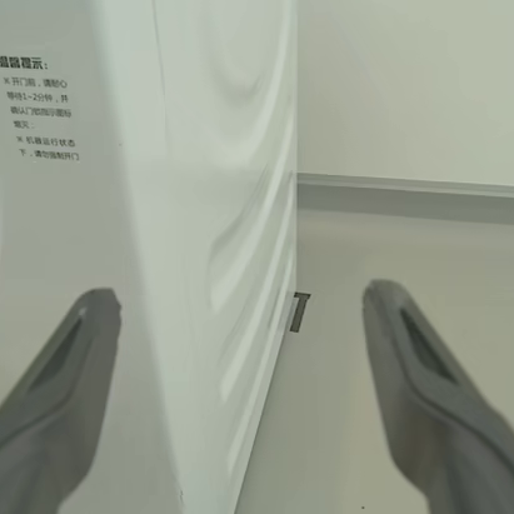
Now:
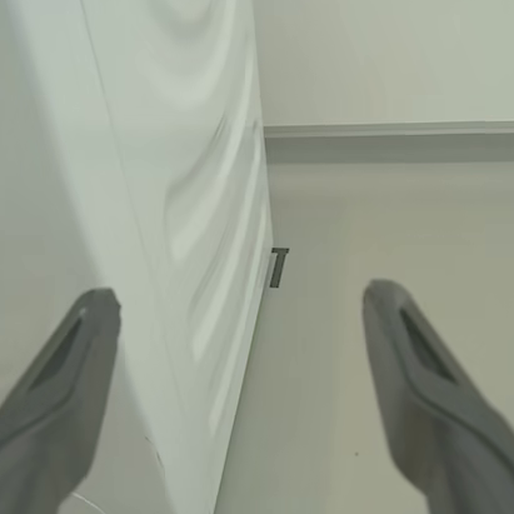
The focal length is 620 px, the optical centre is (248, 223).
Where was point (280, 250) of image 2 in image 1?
[302, 295]
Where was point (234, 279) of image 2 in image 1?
[260, 324]
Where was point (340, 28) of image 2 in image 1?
[377, 86]
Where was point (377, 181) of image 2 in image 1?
[400, 235]
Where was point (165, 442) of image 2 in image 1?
[189, 481]
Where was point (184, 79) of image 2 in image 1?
[235, 139]
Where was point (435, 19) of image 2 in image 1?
[469, 85]
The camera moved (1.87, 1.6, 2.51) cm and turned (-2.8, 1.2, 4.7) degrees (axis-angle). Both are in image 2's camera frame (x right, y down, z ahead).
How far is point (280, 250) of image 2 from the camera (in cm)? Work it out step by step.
In image 1: (302, 295)
Lens distortion: small
With the camera's turn undone = (302, 295) rotated by (2.8, -1.2, -4.7) degrees = (293, 260)
Shift in x = 293 - 280 = 13 px
Pixels from centre = 293 - 248 = 45 px
Depth = (focal length * move right - pixels from centre * move ahead) / shift = (620 * 1.87 - 45 * 2.51) / 13 = (1159.4 - 112.95) / 13 = 1046.45 / 13 = 80.5 cm
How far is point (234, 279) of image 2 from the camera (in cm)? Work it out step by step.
In image 1: (260, 324)
Lens distortion: small
With the camera's turn undone = (260, 324) rotated by (2.8, -1.2, -4.7) degrees = (254, 292)
Shift in x = 254 - 234 = 20 px
Pixels from centre = 254 - 248 = 6 px
Depth = (focal length * move right - pixels from centre * move ahead) / shift = (620 * 1.87 - 6 * 2.51) / 20 = (1159.4 - 15.06) / 20 = 1144.34 / 20 = 57.2 cm
